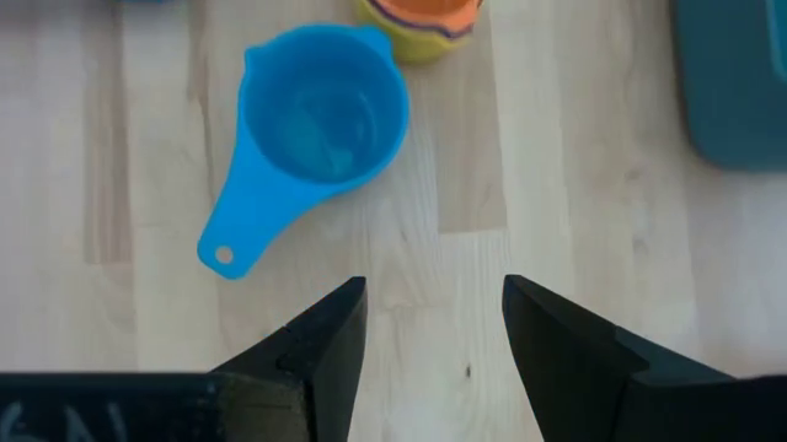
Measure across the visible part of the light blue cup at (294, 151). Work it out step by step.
Physical span ≈ 7.2 cm
Endpoints: (236, 137), (379, 172)
Span in pixels = √((379 − 236)² + (172 − 137)²) = 147 px
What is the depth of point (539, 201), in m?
0.27
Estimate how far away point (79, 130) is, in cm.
23.4
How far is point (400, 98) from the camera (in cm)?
20.7
